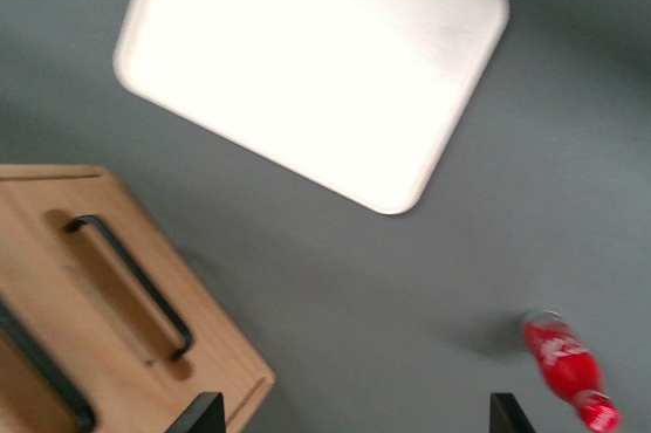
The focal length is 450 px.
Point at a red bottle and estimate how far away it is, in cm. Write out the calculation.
Position in the image: (567, 369)
Edges: (551, 390), (593, 355)
Size in pixels = sqrt((593 - 551)**2 + (390 - 355)**2) = 55 px
Actual size ~ 5.4 cm
Depth = focal length * actual size / size in pixels = 450 * 5.4 / 55 = 44.2 cm
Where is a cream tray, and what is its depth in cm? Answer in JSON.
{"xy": [316, 73], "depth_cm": 50.8}
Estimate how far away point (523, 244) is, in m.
0.52
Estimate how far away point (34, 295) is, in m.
0.36
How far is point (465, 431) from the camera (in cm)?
58.0
